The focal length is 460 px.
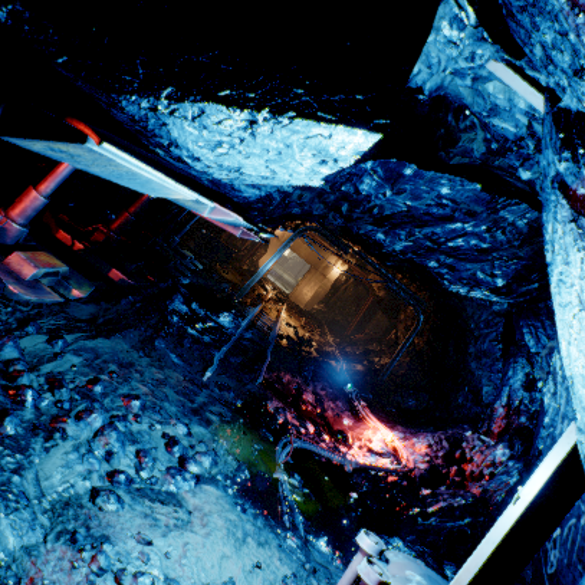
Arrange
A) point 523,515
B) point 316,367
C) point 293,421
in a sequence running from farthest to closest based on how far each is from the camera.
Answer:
point 316,367
point 293,421
point 523,515

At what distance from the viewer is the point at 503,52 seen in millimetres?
2142

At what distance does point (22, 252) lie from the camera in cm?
539

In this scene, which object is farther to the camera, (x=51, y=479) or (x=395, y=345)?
(x=395, y=345)

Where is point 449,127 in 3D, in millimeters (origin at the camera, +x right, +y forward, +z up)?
(1885, 5682, 1998)

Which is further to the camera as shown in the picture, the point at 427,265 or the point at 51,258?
the point at 427,265

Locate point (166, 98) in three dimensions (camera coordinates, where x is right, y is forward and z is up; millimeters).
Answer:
(-417, 1508, 634)

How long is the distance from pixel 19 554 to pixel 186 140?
246 centimetres

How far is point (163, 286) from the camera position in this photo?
10030mm

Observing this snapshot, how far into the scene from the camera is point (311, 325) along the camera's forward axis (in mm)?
22537

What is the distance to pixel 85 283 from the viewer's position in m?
6.33

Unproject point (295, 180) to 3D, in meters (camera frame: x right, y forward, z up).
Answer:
(0.01, 2.62, 0.63)

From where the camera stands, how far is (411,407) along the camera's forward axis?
1351 centimetres

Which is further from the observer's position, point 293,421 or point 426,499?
point 293,421

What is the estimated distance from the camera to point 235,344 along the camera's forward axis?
32.3ft

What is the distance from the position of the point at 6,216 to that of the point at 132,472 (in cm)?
354

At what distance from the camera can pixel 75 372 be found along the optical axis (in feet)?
15.1

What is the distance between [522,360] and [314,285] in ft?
60.5

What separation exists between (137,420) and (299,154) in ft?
11.6

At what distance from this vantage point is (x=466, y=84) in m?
2.93

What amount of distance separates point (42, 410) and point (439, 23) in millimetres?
3876

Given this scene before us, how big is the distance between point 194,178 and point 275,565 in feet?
12.3

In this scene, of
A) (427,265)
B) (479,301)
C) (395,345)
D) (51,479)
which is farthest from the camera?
(395,345)
